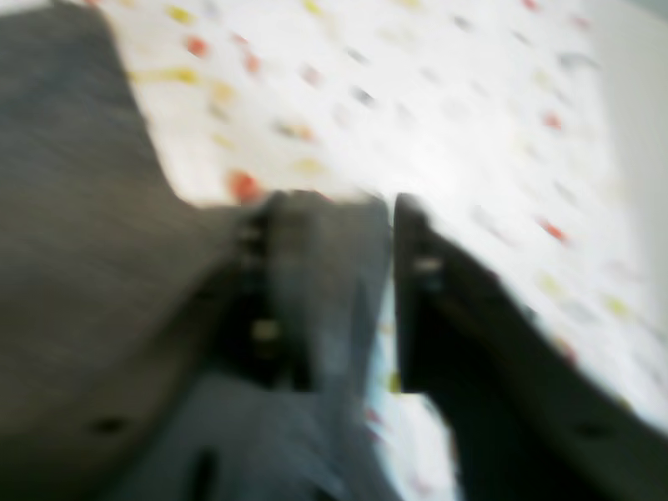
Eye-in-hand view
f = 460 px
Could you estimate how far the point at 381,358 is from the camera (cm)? 19.0 cm, roughly.
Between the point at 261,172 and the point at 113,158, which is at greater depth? the point at 261,172
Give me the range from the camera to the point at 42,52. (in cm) Maybe 17.7 cm.
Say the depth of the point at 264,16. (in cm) Roughly 21.6 cm.
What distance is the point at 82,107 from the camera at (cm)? About 17.7 cm.
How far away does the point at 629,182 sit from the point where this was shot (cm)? Estimated at 24.6 cm.
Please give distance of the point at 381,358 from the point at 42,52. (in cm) Somewhere around 17.7 cm.
